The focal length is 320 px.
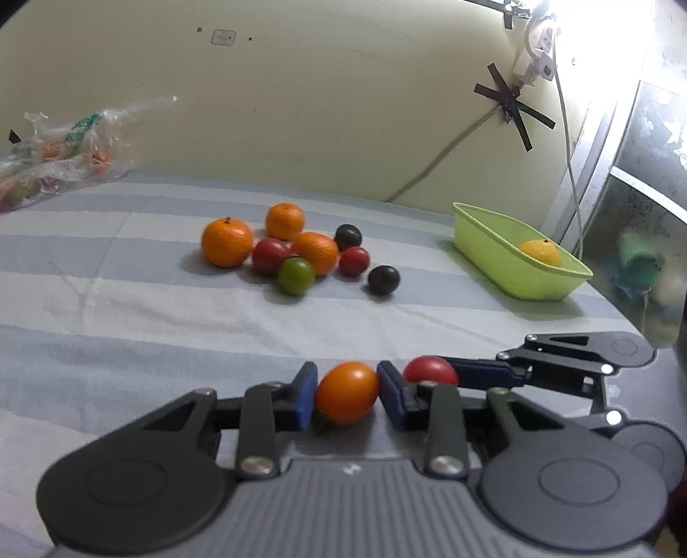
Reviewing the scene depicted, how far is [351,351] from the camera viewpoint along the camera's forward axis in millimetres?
191

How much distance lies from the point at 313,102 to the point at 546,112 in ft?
1.547

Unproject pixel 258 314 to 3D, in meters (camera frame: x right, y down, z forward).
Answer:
(-0.053, 0.022, 0.197)

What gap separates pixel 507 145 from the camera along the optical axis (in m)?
0.527

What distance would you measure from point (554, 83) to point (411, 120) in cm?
35.0

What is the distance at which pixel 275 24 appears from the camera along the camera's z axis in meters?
0.335

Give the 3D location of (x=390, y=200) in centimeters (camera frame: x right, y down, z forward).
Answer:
(8.0, -13.6, 54.1)

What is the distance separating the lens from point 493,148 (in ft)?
1.723

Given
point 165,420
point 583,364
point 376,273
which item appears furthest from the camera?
point 376,273

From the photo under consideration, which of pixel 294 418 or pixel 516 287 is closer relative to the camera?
pixel 294 418

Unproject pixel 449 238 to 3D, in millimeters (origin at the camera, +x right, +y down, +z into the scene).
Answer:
(146, -57, 429)

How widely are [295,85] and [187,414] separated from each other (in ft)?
1.465

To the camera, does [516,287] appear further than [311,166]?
No

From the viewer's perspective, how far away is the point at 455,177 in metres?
0.545

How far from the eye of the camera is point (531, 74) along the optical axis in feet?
1.355

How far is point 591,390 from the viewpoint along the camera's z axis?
122mm

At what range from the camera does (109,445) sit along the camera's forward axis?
5.2cm

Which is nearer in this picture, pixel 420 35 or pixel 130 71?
pixel 130 71

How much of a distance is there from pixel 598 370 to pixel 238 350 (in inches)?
7.59

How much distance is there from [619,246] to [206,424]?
0.775 metres

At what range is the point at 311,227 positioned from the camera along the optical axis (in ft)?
1.105

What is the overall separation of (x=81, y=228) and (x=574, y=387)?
390 millimetres

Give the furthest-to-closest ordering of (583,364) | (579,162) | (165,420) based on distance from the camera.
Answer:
(579,162)
(583,364)
(165,420)
